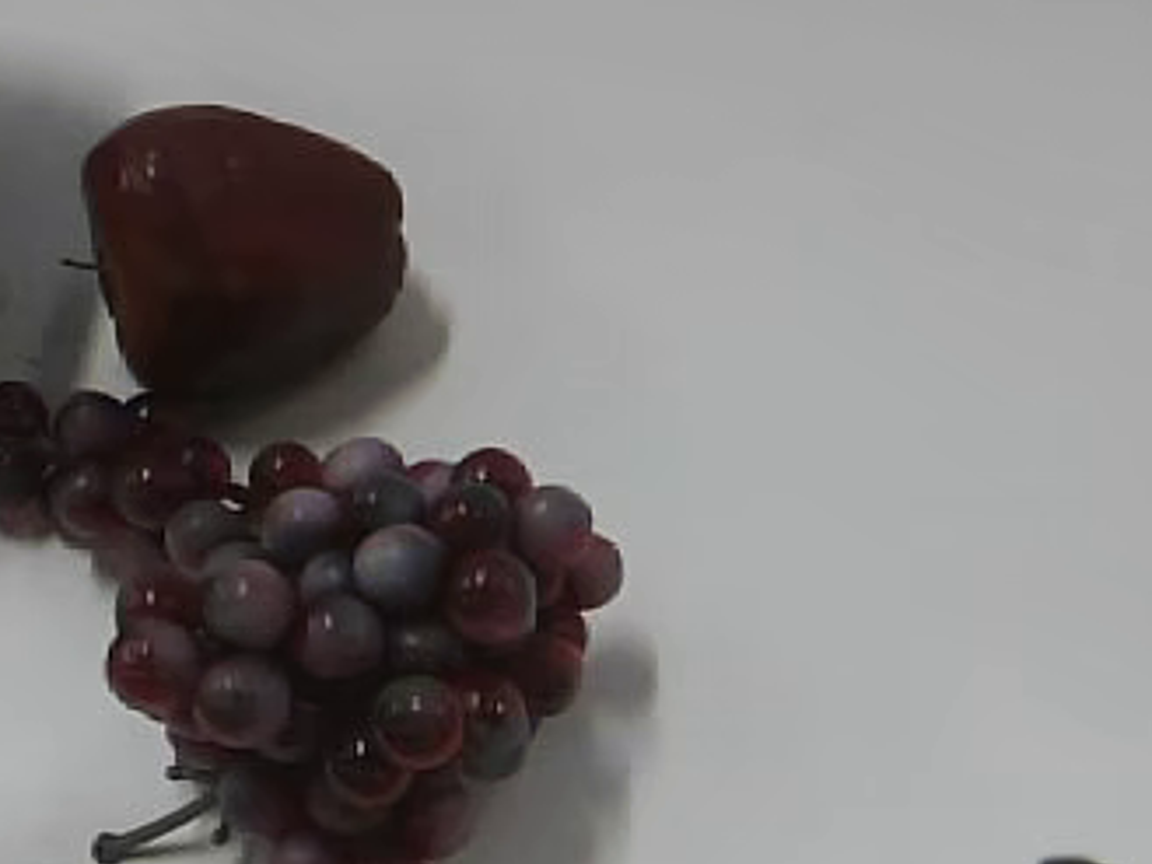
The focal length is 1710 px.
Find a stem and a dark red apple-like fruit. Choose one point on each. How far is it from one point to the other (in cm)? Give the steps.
Stem: pixel (159, 830), depth ≈ 38.7 cm
Dark red apple-like fruit: pixel (243, 239), depth ≈ 43.4 cm
Difference across the image ≈ 14.5 cm
Depth difference = 43.4 − 38.7 = 4.7 cm
Distance = √(difference across the image² + depth difference²) = √(14.5² + 4.7²) = 15.2 cm
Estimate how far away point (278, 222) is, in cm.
43.8
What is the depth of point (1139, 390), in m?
0.463
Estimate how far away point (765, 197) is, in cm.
52.1
